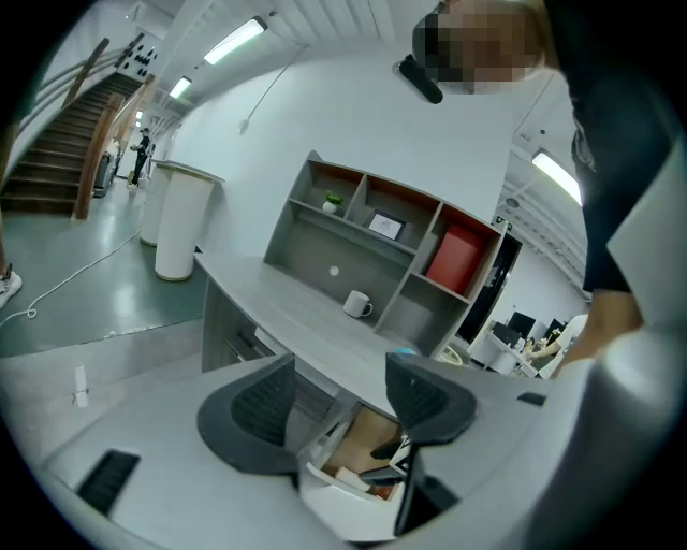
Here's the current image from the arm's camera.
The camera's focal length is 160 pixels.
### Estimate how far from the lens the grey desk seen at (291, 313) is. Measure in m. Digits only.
0.482

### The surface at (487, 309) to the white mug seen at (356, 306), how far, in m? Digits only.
3.649

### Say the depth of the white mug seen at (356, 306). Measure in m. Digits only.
0.655

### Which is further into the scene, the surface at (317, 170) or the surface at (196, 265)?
surface at (196, 265)

